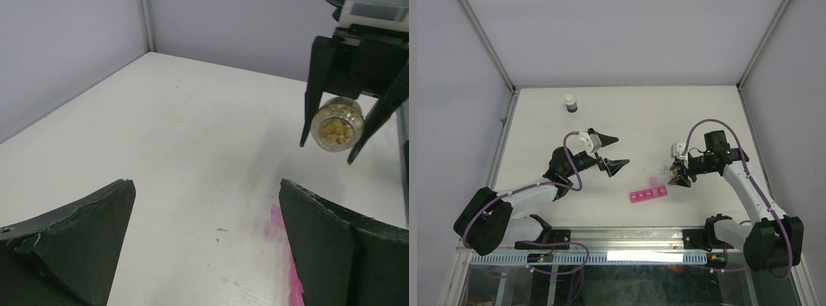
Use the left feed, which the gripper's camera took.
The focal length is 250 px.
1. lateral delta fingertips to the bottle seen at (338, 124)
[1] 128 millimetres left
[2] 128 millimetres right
[2] 128 millimetres right
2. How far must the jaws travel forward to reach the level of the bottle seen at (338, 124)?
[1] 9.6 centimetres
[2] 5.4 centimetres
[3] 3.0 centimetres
[1] 9.6 centimetres
